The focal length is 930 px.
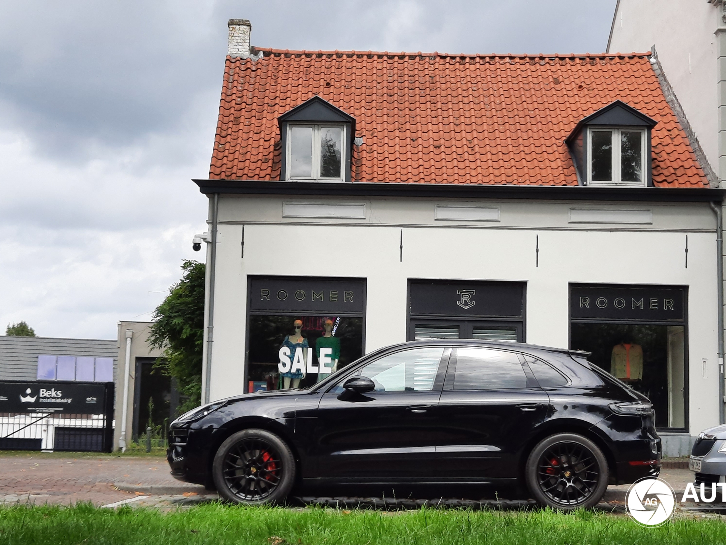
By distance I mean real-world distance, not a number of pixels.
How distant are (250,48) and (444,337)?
7859mm

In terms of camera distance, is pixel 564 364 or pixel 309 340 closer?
pixel 564 364

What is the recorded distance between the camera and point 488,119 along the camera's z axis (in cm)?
1843

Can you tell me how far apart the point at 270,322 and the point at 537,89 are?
300 inches

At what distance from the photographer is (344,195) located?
16.6 metres

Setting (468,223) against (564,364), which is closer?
(564,364)

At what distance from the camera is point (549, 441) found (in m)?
8.49

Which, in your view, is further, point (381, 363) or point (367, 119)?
point (367, 119)

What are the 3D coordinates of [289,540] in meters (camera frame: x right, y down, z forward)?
(-0.47, 1.71, 5.92)

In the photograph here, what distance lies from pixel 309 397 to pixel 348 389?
0.40 metres

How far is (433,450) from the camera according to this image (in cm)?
857

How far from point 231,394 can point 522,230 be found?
5904 mm

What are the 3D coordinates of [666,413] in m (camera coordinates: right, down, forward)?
(5.35, 2.47, 16.20)

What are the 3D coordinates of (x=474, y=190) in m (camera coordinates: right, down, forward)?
(1.99, -1.46, 16.47)

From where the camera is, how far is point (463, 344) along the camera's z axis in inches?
360

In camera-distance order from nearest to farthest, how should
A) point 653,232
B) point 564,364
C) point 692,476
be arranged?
point 564,364 < point 692,476 < point 653,232

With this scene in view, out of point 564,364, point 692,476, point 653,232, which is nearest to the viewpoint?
point 564,364

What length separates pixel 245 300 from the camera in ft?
53.6

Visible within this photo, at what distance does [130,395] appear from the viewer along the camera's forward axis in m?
37.9

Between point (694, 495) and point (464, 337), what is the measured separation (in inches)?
307

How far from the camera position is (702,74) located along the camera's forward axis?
17274 millimetres

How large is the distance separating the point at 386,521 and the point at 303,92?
13416mm

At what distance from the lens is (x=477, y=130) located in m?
18.1
